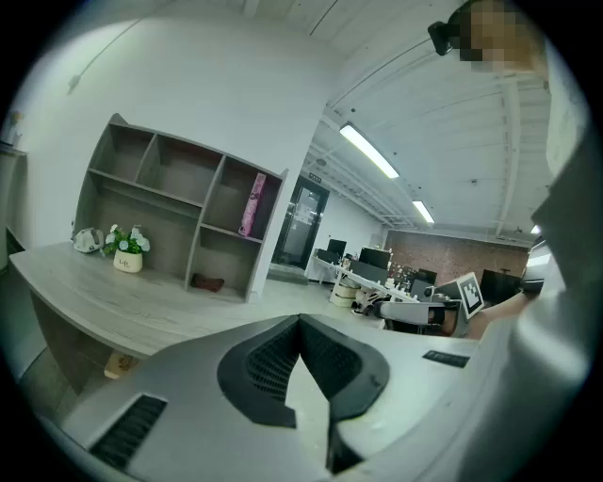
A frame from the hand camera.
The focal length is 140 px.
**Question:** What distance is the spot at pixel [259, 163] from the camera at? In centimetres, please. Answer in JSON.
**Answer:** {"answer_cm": 65.3}

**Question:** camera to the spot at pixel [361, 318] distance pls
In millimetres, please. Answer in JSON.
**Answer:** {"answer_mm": 2443}

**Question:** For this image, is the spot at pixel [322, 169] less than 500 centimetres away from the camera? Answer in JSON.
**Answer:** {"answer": true}

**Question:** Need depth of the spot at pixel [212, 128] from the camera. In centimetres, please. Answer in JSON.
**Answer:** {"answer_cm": 51.9}

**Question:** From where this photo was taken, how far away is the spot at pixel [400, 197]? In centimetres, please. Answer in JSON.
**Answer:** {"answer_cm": 322.3}

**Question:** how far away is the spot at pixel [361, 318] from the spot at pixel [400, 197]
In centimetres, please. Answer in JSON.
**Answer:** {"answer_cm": 311.3}

